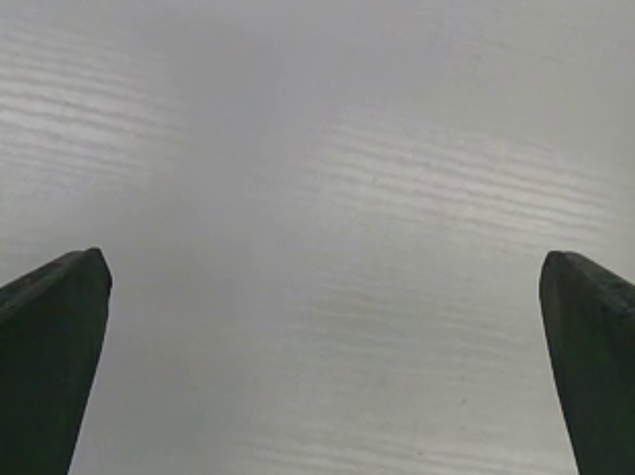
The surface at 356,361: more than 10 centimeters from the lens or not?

yes

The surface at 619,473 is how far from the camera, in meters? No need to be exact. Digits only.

0.11

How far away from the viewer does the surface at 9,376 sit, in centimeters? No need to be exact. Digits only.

11

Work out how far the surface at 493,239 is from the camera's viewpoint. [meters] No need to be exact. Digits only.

0.28

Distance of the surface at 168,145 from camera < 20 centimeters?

no

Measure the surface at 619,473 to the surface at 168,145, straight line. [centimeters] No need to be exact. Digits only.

18

